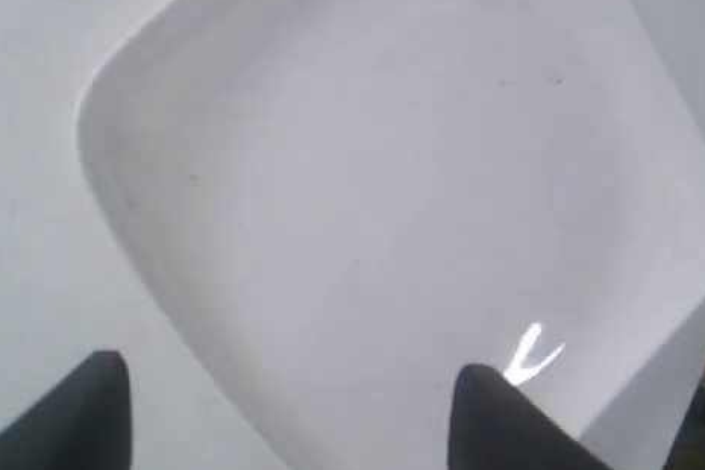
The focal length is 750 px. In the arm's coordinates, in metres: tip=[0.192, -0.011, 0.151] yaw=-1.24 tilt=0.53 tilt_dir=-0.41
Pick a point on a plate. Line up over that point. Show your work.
Plate: pixel (432, 179)
Spot straight below the gripper: (143, 342)
Offset right in the picture ≈ 0.113 m
Offset up in the picture ≈ 0.062 m
Picture right, in the arm's axes = (cos(yaw), sin(yaw)) = (cos(-1.24), sin(-1.24)) = (0.325, -0.946)
Picture up, in the arm's axes = (-sin(yaw), cos(yaw)) = (0.946, 0.325)
Move = offset right × picture right + offset up × picture up = 0.113 × (0.325, -0.946) + 0.062 × (0.946, 0.325) = (0.095, -0.087) m
New position = tip + move = (0.192, -0.011) + (0.095, -0.087) = (0.287, -0.098) m
Distance to move = √(0.095² + (-0.087)²) = 0.129 m
Already lined up (within 0.02 m)? 0.129 ≥ 0.02, so no
